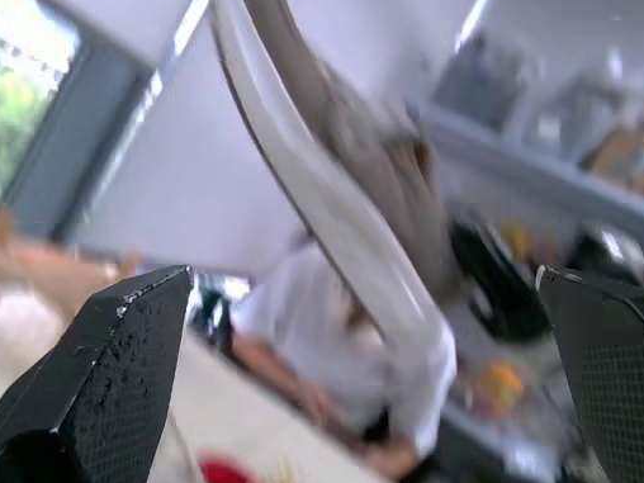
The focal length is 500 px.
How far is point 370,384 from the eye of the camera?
1020mm

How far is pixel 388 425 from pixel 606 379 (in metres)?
1.01

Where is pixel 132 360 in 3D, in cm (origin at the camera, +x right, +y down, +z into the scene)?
(-2.7, 1.7, 7.2)

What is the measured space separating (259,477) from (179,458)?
0.330ft

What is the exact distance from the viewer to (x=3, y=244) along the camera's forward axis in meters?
0.50

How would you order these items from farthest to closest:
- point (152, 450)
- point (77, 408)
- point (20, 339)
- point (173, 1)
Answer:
point (173, 1) > point (20, 339) > point (152, 450) > point (77, 408)

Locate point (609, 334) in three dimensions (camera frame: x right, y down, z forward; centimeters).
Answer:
(4.5, 1.4, 7.7)

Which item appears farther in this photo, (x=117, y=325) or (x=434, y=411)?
(x=434, y=411)

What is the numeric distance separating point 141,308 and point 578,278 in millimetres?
75

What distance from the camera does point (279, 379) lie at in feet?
3.25

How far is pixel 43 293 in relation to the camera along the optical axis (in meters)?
0.48

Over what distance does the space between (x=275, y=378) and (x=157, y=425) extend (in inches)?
36.93

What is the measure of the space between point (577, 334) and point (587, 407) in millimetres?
13

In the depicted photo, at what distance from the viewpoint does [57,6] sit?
0.82 m

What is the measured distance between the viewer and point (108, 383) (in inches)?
2.56

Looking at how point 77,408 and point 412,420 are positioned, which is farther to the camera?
point 412,420

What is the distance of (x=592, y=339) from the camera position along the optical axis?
83mm

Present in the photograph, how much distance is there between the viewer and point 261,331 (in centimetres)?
101.3

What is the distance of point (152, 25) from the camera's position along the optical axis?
0.95 metres

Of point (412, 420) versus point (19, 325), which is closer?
point (19, 325)

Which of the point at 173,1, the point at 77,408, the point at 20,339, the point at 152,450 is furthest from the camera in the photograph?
the point at 173,1

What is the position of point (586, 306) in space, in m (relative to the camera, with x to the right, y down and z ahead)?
(0.045, 0.011, 0.084)

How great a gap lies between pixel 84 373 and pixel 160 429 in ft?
0.09
